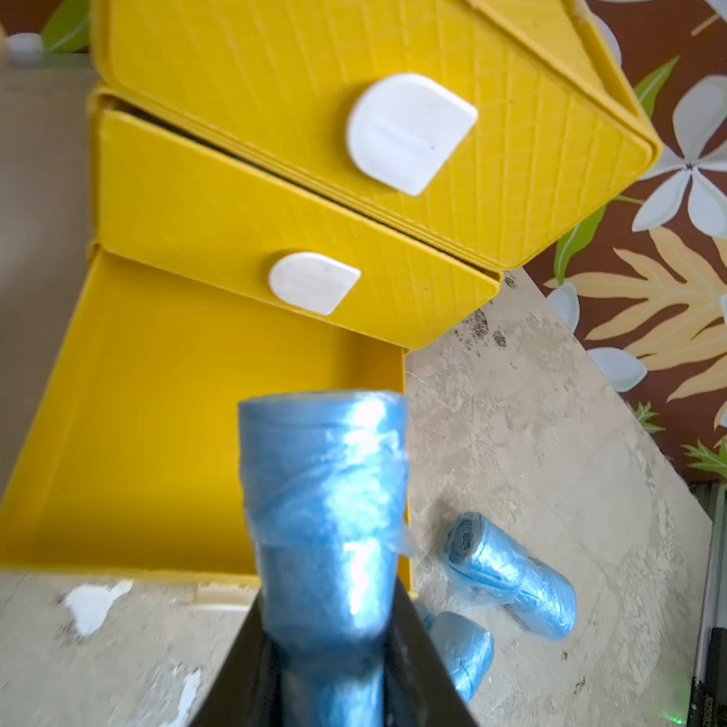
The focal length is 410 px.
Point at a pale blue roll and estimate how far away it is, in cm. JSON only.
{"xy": [485, 558], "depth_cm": 28.0}
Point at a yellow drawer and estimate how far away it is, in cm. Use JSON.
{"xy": [255, 73], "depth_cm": 12.6}
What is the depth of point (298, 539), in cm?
6.9
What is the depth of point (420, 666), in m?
0.067
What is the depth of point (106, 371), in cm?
23.9
